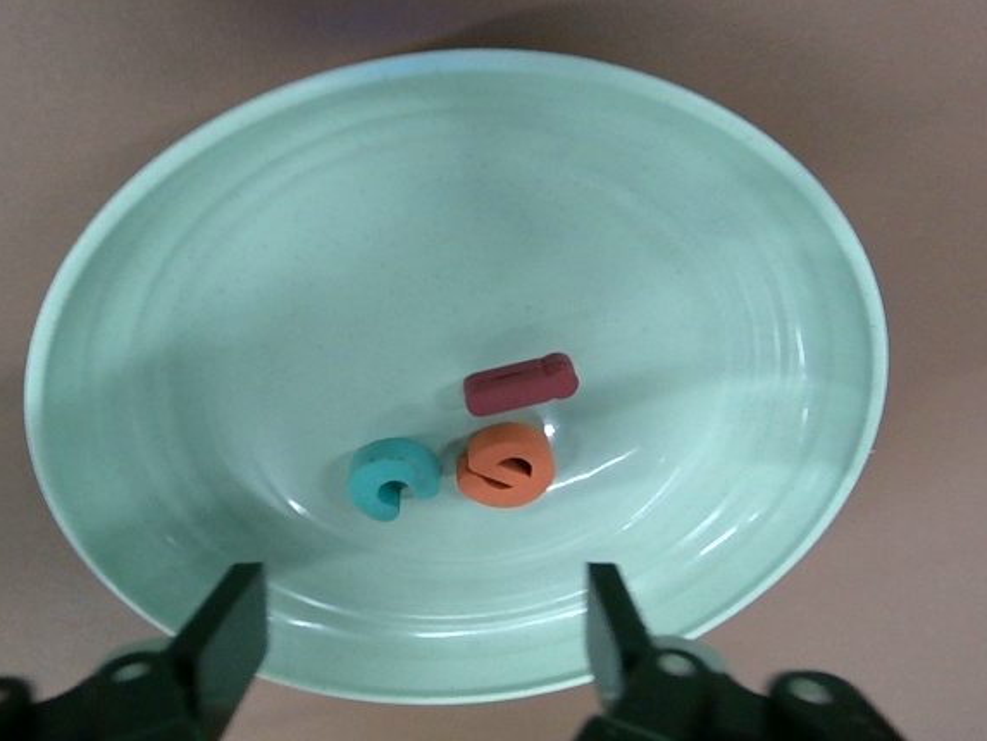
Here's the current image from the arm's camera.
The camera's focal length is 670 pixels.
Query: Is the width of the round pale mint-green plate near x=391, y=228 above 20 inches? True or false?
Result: False
